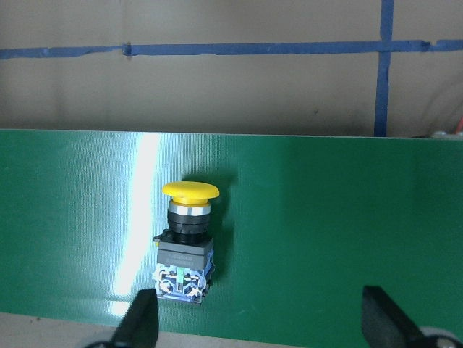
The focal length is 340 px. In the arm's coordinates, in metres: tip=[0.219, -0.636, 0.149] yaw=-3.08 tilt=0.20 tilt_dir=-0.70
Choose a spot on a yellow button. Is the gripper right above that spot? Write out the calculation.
Yellow button: at (185, 192)
Going straight down, the gripper lands at: (266, 256)
Error right in the image ≈ -0.051 m
Error up in the image ≈ 0.048 m
Image right, in the arm's axes = (cos(yaw), sin(yaw)) = (cos(-3.08), sin(-3.08)) = (-0.998, -0.062)
Image up, in the arm's axes = (-sin(yaw), cos(yaw)) = (0.062, -0.998)
Move = error right × image right + error up × image up = -0.051 × (-0.998, -0.062) + 0.048 × (0.062, -0.998) = (0.054, -0.045) m
Target = tip + move = (0.219, -0.636) + (0.054, -0.045) = (0.273, -0.681) m
Distance to move = √(0.054² + (-0.045)²) = 0.070 m
Lined up (within 0.02 m)? 0.070 ≥ 0.02, so no
